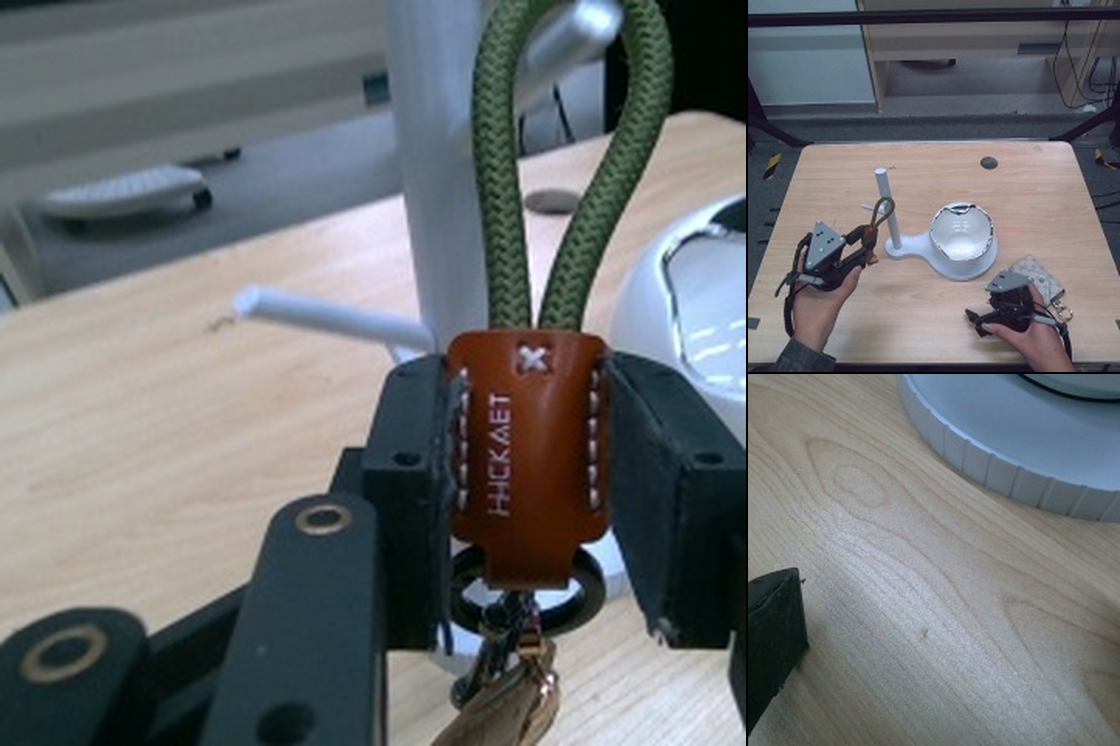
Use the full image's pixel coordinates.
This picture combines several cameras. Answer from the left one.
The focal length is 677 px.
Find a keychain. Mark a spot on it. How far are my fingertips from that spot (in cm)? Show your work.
Where the fingertips would meet: at (517, 417), depth ~ 11.4 cm
Keychain: at (524, 480), depth ~ 9.8 cm
Ahead = object depth - fingertip depth = 9.8 - 11.4 = -1.6 cm
Right of the fingertips ~ 0.0 cm
Down from the fingertips ~ 0.8 cm
Total distance = sqrt(ahead**2 + right**2 + down**2) = sqrt((-1.6)**2 + 0.0**2 + 0.8**2) = 1.8 cm
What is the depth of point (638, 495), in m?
0.09
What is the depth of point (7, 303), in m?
1.41
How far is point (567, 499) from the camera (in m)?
0.10
